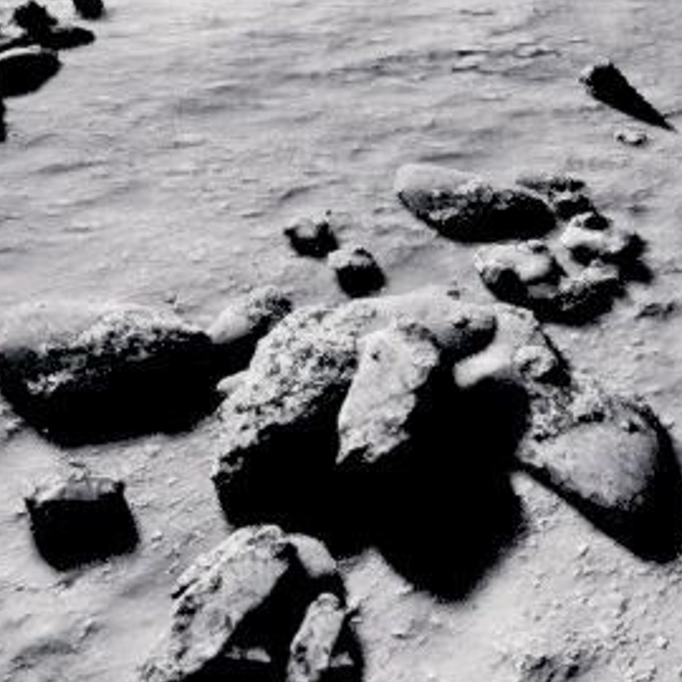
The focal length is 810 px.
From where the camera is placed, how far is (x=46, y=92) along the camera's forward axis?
13.9 metres

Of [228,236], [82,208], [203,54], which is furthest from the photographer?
[203,54]

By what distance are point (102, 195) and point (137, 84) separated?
3.63 meters

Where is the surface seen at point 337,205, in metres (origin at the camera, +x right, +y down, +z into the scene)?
(-0.05, -1.78, 10.70)

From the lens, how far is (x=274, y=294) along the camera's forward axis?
9.13 m

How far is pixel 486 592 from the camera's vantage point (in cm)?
650

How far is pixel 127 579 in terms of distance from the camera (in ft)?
22.8

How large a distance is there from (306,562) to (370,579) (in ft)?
1.62

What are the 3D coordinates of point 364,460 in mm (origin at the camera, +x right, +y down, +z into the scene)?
(239, 936, 7056)

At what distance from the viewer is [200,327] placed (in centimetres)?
909

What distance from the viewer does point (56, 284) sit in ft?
32.4

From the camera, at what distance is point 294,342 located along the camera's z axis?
27.2 ft

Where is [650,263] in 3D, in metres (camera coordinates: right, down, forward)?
(3.73, -0.88, 9.37)

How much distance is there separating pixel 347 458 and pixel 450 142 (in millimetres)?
6303

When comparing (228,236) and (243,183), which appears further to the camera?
(243,183)

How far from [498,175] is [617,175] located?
1.72 m

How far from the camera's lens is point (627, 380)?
8.04 metres

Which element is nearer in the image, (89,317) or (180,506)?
(180,506)

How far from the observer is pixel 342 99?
13173 mm

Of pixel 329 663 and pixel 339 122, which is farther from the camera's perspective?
pixel 339 122

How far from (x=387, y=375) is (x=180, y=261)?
3.51 metres

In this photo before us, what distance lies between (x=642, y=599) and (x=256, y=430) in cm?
338

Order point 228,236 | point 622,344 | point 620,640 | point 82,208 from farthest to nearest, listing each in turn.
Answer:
point 82,208 > point 228,236 > point 622,344 > point 620,640
